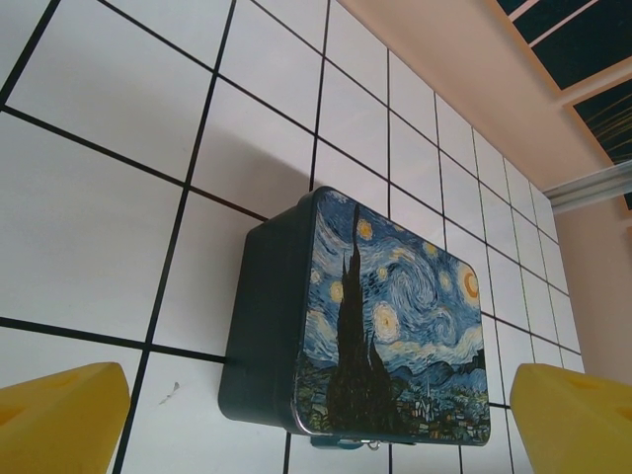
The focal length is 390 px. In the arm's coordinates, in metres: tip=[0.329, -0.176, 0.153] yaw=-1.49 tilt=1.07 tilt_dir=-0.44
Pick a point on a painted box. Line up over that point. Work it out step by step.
Painted box: at (356, 335)
Going straight down, the gripper lands at: (122, 393)
Gap right in the picture ≈ 0.089 m
Gap up in the picture ≈ 0.029 m
Picture right, in the arm's axes = (cos(yaw), sin(yaw)) = (cos(-1.49), sin(-1.49)) = (0.081, -0.997)
Picture up, in the arm's axes = (-sin(yaw), cos(yaw)) = (0.997, 0.081)
Move = gap right * picture right + gap up * picture up = 0.089 * (0.081, -0.997) + 0.029 * (0.997, 0.081) = (0.036, -0.086) m
New position = tip + move = (0.329, -0.176) + (0.036, -0.086) = (0.365, -0.262) m
Length of the move = sqrt(0.036^2 + (-0.086)^2) = 0.093 m
Lined up to begin with (within 0.02 m)? 0.093 >= 0.02, so no
